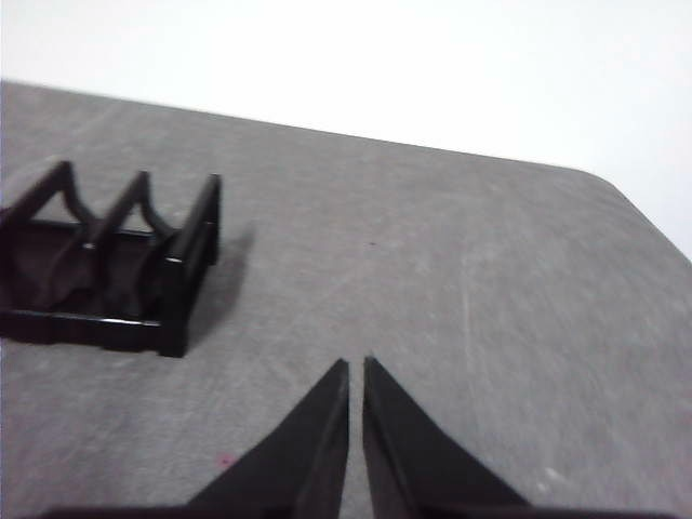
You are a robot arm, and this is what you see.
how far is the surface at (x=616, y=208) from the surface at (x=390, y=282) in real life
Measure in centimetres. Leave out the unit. 40.4
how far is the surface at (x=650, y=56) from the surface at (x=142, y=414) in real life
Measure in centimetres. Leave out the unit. 73.5
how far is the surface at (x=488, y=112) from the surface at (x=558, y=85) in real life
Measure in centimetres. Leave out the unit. 9.9
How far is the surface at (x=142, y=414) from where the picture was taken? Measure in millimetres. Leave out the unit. 281
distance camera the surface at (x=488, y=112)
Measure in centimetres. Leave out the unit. 70.3
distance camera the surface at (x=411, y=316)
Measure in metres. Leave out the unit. 0.394
